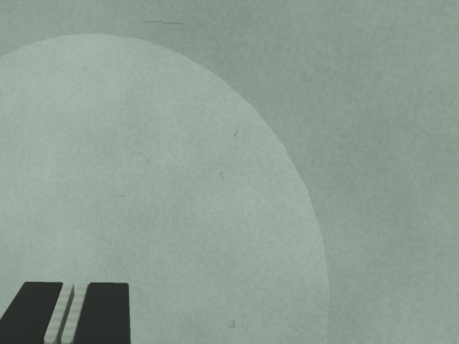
1. Shift needed to aim at the plate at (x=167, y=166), excluding any forward motion in cm? Use a full sentence.
Centering the claw on the plate means moving it 1.7 cm right and 2.0 cm up.
2. Shift needed to aim at the surface at (x=139, y=316), excluding any forward motion in cm? Use a full sentence.
Centering the claw on the surface at (x=139, y=316) means moving it 1.0 cm right and 1.3 cm down.
3. Shift needed to aim at the surface at (x=396, y=127), excluding any forward motion in cm? Use a full sentence.
Centering the claw on the surface at (x=396, y=127) means moving it 5.7 cm right and 3.4 cm up.
4. Shift needed to aim at the surface at (x=11, y=202), excluding any forward motion in cm? Use a full sentence.
Centering the claw on the surface at (x=11, y=202) means moving it 2.2 cm left and 0.7 cm up.
